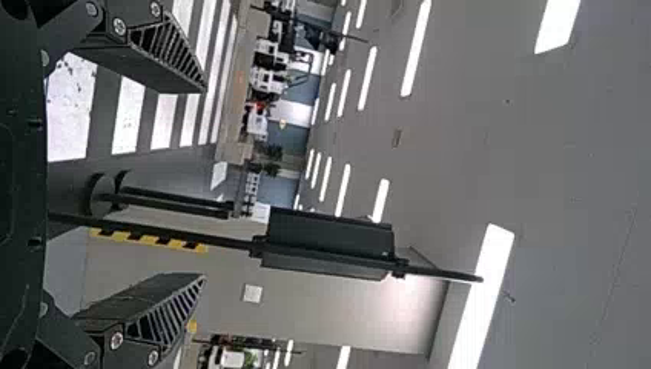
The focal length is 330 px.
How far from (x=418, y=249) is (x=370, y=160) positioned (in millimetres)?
2215

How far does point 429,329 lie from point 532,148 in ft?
5.198

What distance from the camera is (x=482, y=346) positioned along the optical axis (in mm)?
2131

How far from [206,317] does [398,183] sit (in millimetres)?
2531

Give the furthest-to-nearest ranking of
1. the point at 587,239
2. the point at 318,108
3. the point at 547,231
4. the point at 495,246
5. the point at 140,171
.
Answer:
the point at 318,108 → the point at 140,171 → the point at 495,246 → the point at 547,231 → the point at 587,239

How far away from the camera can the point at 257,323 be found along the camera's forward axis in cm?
245.1

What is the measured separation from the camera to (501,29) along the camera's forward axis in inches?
101.13

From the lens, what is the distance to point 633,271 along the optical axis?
138.0cm

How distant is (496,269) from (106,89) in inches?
107.54

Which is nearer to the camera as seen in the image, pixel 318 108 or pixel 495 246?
pixel 495 246

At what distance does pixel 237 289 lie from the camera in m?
2.403

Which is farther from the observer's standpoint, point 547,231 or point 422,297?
point 422,297

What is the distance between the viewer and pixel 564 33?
6.461ft

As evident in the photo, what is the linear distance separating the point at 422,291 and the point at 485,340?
58.2cm

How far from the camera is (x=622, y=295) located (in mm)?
1401

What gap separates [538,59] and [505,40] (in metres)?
0.447

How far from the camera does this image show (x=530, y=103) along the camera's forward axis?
213.2cm

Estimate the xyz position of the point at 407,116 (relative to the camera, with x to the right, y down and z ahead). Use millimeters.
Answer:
(995, -815, 4065)

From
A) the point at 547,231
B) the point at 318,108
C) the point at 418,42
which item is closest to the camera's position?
the point at 547,231

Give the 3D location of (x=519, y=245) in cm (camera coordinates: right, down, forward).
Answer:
(117.0, 37.8, 199.7)

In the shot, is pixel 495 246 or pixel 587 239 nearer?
pixel 587 239

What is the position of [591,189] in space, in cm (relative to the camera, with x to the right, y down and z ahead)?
(130.5, 3.5, 161.7)

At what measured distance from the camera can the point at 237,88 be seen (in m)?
6.357
